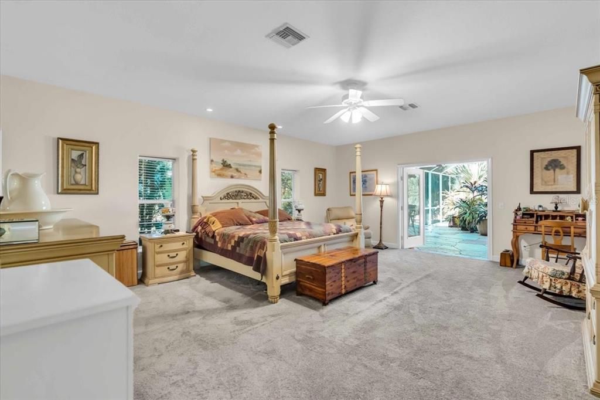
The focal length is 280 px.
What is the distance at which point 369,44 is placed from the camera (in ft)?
8.26

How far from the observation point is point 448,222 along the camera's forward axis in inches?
418

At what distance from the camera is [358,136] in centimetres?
643

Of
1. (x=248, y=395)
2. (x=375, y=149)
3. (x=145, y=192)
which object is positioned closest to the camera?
(x=248, y=395)

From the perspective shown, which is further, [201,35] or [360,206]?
[360,206]

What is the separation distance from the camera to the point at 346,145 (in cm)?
730

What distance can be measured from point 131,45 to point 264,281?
105 inches

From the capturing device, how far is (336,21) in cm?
221

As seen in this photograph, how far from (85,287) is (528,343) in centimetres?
298

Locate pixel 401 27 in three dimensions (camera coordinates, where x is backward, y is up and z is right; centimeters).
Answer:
(-228, 140, 82)

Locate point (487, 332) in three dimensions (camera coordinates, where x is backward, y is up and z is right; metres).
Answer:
(-2.45, -1.15, 1.63)

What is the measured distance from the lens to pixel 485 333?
2.43 meters

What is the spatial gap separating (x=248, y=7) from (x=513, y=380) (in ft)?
10.3

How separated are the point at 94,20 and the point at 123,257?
2709mm

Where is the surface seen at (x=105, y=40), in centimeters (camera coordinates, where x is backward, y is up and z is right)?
(-247, 140, -171)

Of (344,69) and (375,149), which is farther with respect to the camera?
(375,149)

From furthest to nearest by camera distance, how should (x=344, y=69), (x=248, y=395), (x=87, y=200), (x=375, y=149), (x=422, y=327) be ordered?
1. (x=375, y=149)
2. (x=87, y=200)
3. (x=344, y=69)
4. (x=422, y=327)
5. (x=248, y=395)

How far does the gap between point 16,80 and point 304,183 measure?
494cm

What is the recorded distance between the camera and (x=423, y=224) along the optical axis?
6.95 m

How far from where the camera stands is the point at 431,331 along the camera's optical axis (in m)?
2.48

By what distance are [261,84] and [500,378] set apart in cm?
352

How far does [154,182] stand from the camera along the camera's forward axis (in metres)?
4.48

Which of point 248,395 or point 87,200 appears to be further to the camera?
point 87,200
